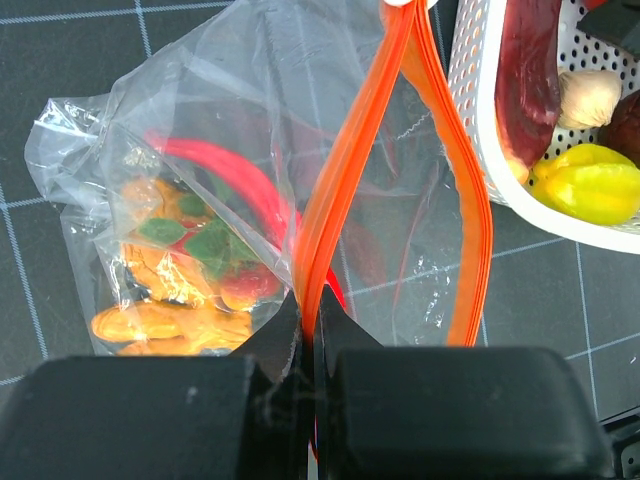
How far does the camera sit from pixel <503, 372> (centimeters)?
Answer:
3.3 centimeters
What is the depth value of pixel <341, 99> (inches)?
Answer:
11.1 inches
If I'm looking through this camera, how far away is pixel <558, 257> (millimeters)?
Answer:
338 millimeters
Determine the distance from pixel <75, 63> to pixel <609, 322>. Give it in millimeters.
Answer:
472 millimeters
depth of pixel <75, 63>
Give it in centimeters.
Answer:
24.3 centimeters
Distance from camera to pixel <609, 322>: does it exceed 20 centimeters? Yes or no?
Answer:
yes
